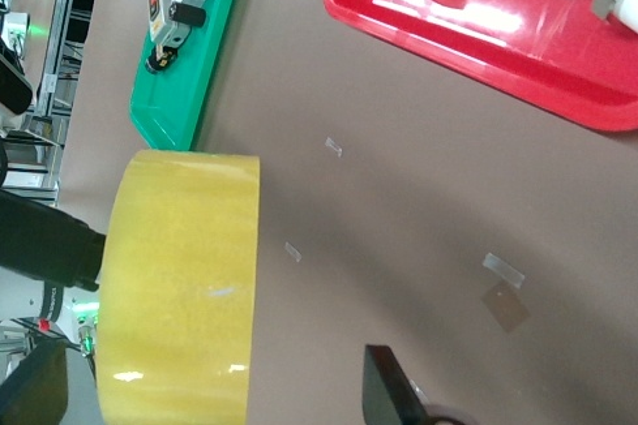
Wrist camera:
Prompt: How far am I from the red tray at pixel [518, 33], measured at the fingertips, in cm?
Response: around 31.8 centimetres

